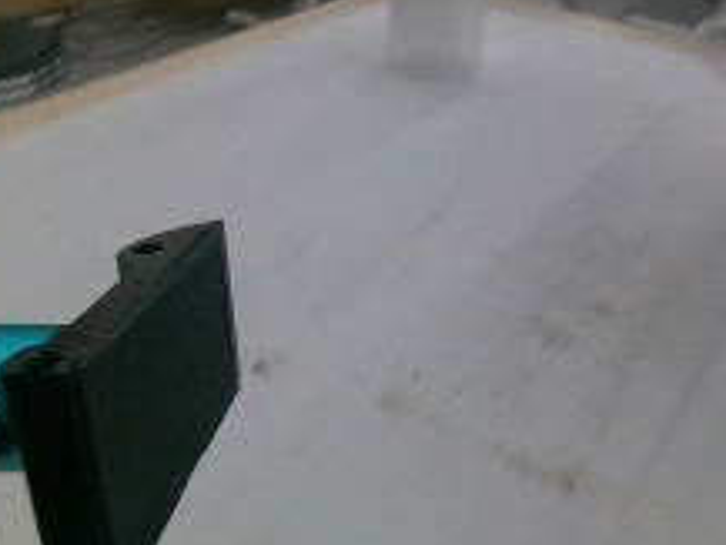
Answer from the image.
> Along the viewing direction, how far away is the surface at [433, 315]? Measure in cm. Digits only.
30.3
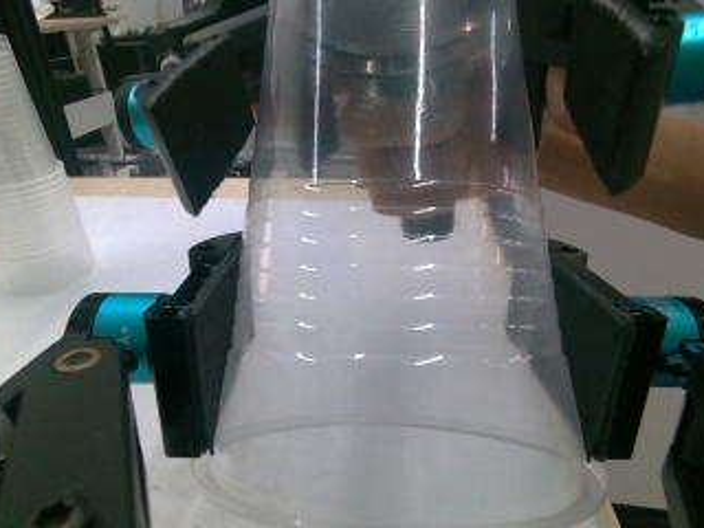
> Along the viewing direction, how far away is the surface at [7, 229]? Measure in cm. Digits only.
33.9
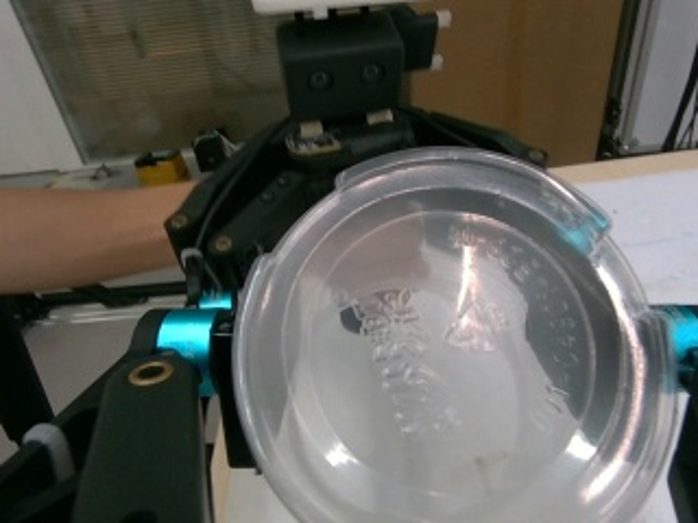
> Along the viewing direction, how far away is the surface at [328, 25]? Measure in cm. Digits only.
16.8
